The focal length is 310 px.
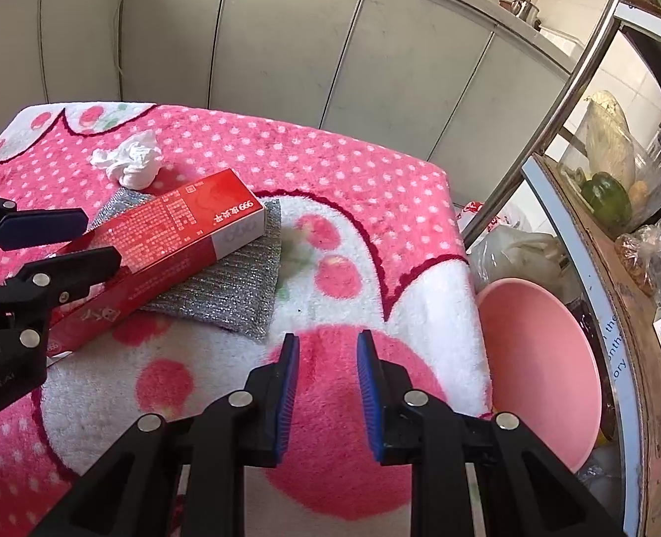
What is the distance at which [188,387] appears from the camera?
130mm

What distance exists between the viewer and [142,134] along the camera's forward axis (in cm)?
18.5

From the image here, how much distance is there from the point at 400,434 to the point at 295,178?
0.677 ft

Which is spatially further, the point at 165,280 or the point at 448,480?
the point at 165,280

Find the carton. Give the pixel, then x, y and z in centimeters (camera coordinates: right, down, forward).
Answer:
(168,243), at (-8.1, -1.2, 13.8)

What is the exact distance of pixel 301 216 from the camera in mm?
215

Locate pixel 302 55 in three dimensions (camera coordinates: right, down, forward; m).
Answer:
(-0.082, -0.632, 0.745)

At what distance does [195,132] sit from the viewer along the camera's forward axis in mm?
234

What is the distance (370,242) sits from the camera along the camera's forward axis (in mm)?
218

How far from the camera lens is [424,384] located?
0.534ft

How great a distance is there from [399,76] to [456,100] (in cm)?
20.3

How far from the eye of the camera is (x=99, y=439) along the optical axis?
98 mm

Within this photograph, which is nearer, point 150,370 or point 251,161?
point 150,370

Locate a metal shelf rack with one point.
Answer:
(603, 277)

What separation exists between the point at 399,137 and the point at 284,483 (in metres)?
1.032

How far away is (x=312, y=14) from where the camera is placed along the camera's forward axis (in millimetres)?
638

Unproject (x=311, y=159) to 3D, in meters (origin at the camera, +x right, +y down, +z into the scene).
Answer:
(-0.016, -0.093, 0.249)

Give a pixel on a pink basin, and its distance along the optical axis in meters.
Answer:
[540,367], 0.324 meters

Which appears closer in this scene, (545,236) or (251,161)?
(251,161)

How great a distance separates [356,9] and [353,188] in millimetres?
753
